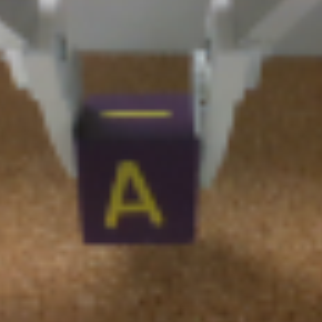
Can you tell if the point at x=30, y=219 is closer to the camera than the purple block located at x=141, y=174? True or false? False
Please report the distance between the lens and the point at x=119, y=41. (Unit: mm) 419 millimetres or so.
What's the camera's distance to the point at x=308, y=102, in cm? That's 34.7 centimetres.
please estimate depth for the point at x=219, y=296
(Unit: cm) 20.0 centimetres or so.
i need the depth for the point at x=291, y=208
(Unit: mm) I'd say 248 millimetres.
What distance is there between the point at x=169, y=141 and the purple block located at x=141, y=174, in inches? I'd say 0.6 inches.
